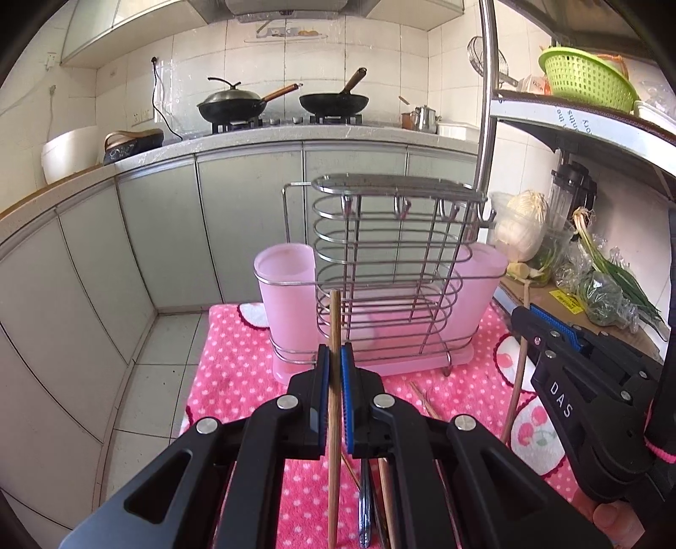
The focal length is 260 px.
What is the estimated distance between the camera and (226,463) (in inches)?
2.52

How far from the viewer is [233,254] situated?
100.7cm

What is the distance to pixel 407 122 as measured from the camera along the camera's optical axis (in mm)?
1182

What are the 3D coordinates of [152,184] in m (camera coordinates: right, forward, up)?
(-0.708, 0.769, 0.392)

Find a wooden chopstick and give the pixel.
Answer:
[334,321]

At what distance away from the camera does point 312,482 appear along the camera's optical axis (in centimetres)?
21.2

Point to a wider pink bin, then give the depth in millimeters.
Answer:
[482, 274], 247 millimeters

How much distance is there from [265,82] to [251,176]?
74.8cm

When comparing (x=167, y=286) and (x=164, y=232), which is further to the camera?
(x=167, y=286)

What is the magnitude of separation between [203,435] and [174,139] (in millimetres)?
1600

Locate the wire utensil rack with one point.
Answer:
[389,262]

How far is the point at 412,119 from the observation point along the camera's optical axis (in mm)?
1103

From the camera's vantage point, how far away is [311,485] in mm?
210

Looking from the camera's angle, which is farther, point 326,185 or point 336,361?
point 326,185

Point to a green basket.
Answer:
(587,80)

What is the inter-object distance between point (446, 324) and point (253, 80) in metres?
1.50

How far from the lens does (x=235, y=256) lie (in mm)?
1014

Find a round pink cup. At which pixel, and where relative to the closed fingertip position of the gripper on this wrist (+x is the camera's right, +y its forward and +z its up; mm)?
[284, 291], offset (-47, 107, 29)

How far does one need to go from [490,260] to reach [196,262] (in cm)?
106.6

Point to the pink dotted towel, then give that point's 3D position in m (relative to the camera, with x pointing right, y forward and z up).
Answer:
(237,372), at (-0.135, 0.325, -0.118)

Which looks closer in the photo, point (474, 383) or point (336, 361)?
point (336, 361)

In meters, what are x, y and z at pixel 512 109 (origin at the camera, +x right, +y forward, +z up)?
(0.358, 0.344, 0.357)

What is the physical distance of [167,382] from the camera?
808mm
